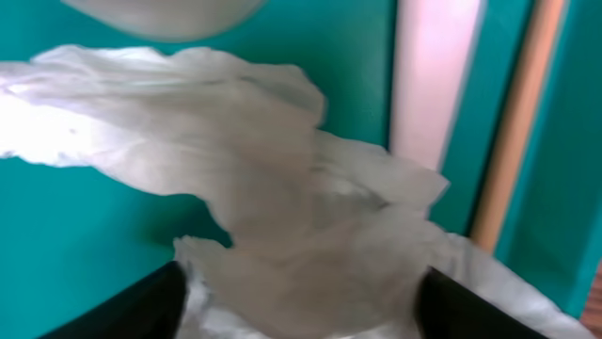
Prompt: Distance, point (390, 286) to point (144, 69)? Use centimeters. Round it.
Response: Approx. 9 cm

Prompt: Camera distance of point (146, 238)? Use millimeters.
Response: Approx. 109 mm

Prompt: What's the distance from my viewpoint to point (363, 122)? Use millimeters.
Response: Approx. 94 mm

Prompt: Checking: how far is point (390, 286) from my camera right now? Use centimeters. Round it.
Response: Approx. 9 cm

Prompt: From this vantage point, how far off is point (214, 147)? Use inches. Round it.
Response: Approx. 3 in

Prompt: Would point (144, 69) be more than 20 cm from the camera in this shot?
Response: No

